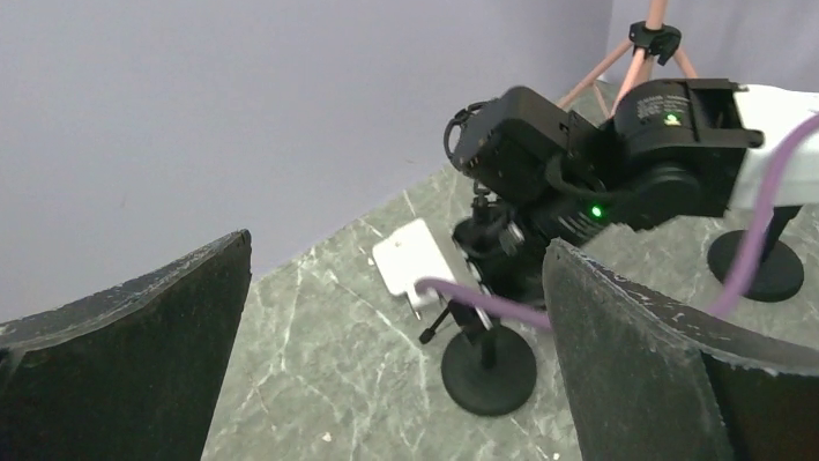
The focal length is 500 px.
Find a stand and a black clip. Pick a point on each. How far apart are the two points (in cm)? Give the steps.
Stand: pixel (776, 284), depth ~ 63.0 cm
Black clip: pixel (654, 39), depth ~ 59.7 cm
Gap in the image plane ~ 34.8 cm
Depth gap = 63.0 - 59.7 = 3.3 cm
Straight-line distance = sqrt(gap in the image plane**2 + depth gap**2) = sqrt(34.8**2 + 3.3**2) = 35.0 cm
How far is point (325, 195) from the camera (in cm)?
76.9
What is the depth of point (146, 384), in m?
0.091
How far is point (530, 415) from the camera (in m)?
0.569
